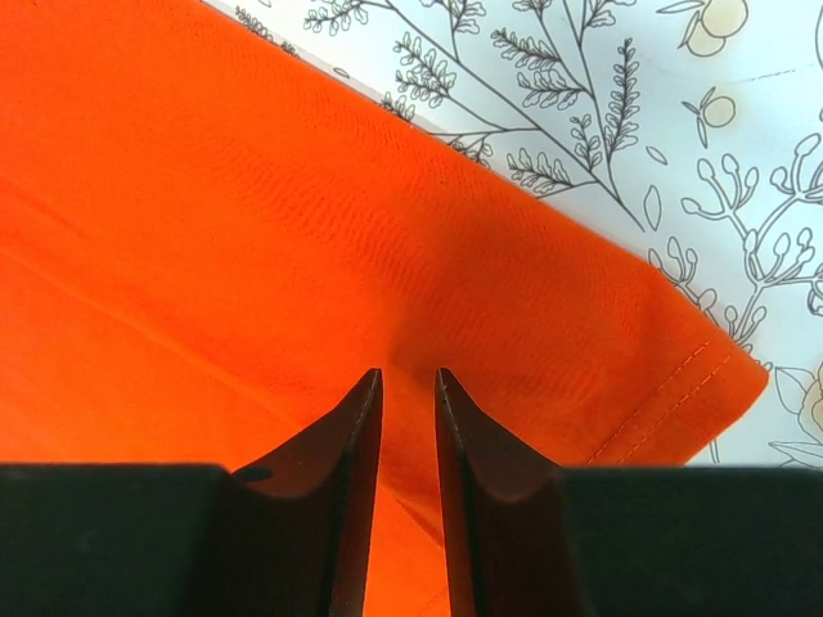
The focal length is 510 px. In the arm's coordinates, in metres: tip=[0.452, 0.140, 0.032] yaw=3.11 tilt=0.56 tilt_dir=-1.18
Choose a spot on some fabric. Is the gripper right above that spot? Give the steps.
Fabric: pixel (229, 237)
Where the gripper would land: (418, 358)
Error right in the image ≈ -0.064 m
Error up in the image ≈ 0.036 m
Image right, in the arm's axes = (cos(yaw), sin(yaw)) = (cos(3.11), sin(3.11)) = (-1.000, 0.032)
Image up, in the arm's axes = (-sin(yaw), cos(yaw)) = (-0.032, -1.000)
Move = error right × image right + error up × image up = -0.064 × (-1.000, 0.032) + 0.036 × (-0.032, -1.000) = (0.063, -0.038) m
Target = tip + move = (0.452, 0.140) + (0.063, -0.038) = (0.515, 0.102) m
Distance to move = √(0.063² + (-0.038)²) = 0.074 m
Lined up (within 0.02 m)? 0.074 ≥ 0.02, so no
